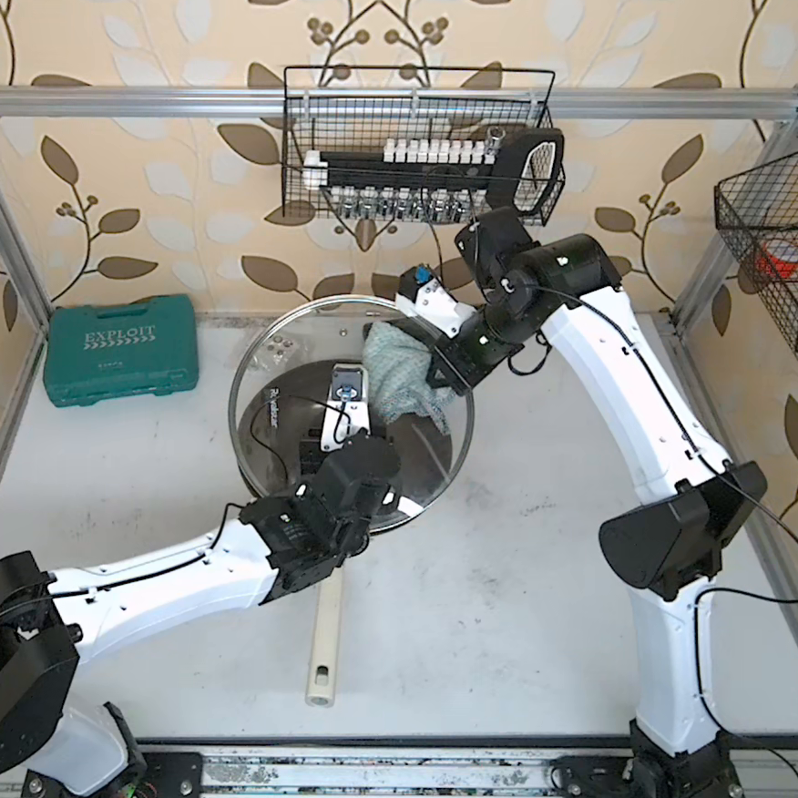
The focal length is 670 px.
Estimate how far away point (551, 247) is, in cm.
59.5
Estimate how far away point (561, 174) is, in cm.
85.0
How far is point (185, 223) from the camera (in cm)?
110.4
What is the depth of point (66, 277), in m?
1.206
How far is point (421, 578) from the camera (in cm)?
91.7
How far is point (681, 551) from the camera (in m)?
0.537
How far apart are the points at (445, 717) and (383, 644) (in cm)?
11.0
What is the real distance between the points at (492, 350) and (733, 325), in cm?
69.8
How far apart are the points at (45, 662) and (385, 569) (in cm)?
57.6
